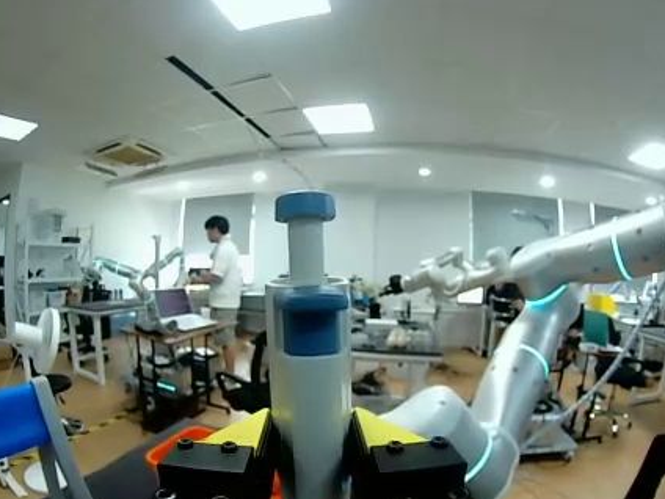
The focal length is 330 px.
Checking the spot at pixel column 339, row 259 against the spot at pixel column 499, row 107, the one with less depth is the spot at pixel column 499, row 107.
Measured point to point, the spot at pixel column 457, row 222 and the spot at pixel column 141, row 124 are 14.6 ft apart.
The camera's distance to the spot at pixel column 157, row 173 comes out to 13.8 ft.
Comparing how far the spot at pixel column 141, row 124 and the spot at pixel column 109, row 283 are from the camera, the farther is the spot at pixel column 109, row 283.
